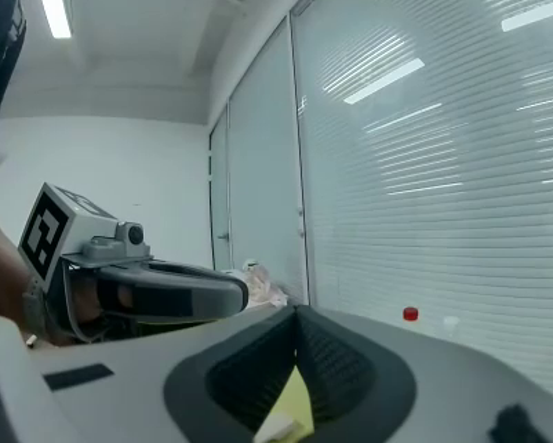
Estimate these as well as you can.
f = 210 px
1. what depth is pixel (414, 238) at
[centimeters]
about 51.8 cm
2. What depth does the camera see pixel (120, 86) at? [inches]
about 83.8 in
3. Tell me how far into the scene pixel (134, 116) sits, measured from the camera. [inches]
about 88.3 in
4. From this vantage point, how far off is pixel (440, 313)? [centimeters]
about 45.1 cm
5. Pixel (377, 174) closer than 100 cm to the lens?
yes
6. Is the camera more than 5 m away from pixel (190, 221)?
no
